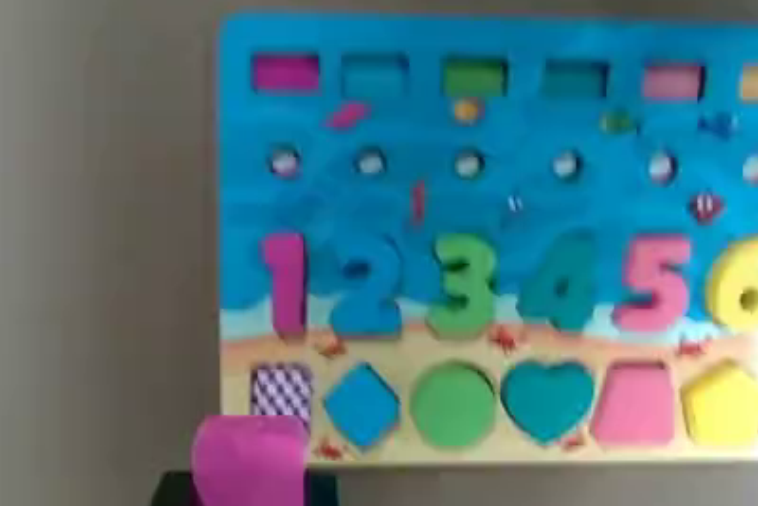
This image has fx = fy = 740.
The width of the blue diamond at pixel (360, 404) is 1.1 inches.
The segment joining the pink block at pixel (247, 461) and the green circle at pixel (453, 395) has a length of 6.5 inches.
The teal heart at pixel (546, 400) is approximately 1.4 inches in width.
Edge to edge, the green circle at pixel (453, 395) spans 1.3 inches.
Seen from the camera, the toy board at pixel (518, 239) lies at a depth of 11.1 inches.
Looking at the teal heart at pixel (546, 400) and the pink block at pixel (247, 461), the camera sits closer to the pink block.
The distance from the camera to the green circle at pixel (453, 395) is 11.5 inches.
